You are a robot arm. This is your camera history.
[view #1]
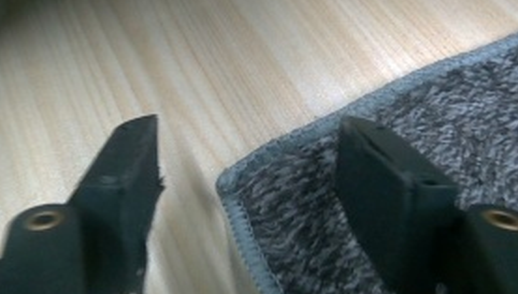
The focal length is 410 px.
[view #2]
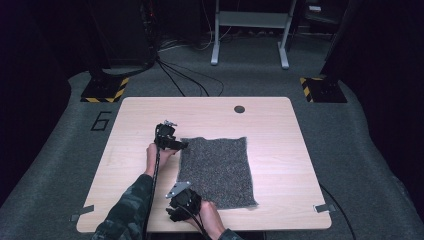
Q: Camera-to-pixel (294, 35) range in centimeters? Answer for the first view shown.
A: 14.4 cm.
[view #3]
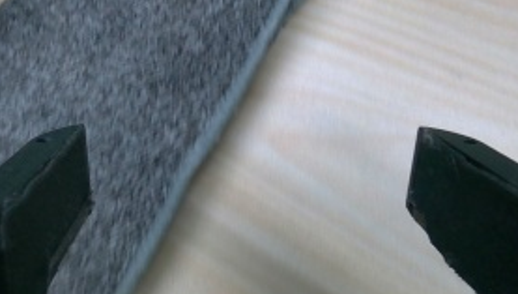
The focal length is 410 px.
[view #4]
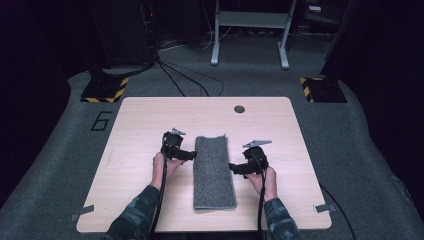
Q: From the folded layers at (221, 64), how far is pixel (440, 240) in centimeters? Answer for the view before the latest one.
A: 10.3 cm.
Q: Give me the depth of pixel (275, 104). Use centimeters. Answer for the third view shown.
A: 16.5 cm.
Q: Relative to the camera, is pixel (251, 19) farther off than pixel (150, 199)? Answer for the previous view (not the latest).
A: Yes.
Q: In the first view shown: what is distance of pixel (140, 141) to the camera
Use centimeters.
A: 8.3 cm.
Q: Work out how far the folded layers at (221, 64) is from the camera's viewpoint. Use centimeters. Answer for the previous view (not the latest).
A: 16.2 cm.
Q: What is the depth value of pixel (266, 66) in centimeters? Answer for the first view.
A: 13.9 cm.
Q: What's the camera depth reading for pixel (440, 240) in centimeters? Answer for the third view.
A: 9.2 cm.
